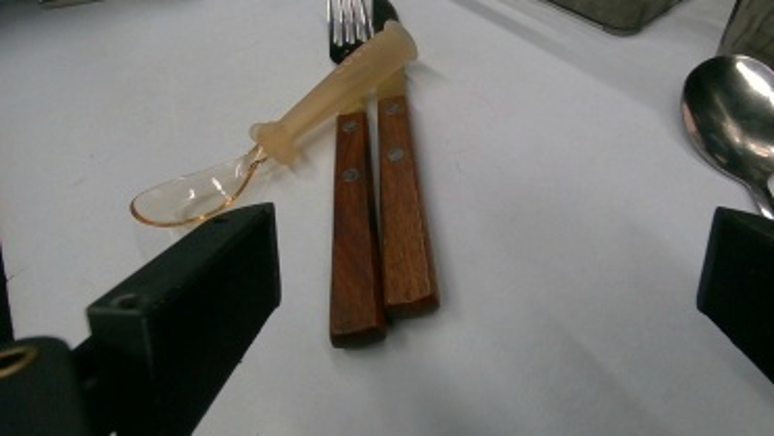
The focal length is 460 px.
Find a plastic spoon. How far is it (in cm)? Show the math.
Location: (313, 109)
Edges: (149, 224), (414, 45)
Apparent size = sqrt((414 - 149)^2 + (224 - 45)^2) = 320 px
Actual size: about 12.5 cm
Depth = focal length * actual size / apparent size = 460 * 12.5 / 320 = 18.0 cm
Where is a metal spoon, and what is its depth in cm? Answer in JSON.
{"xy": [735, 113], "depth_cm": 15.9}
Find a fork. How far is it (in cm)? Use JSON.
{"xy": [349, 195], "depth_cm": 15.9}
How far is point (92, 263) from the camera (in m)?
0.17
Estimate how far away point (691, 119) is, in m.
0.17
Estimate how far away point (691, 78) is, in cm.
16.8
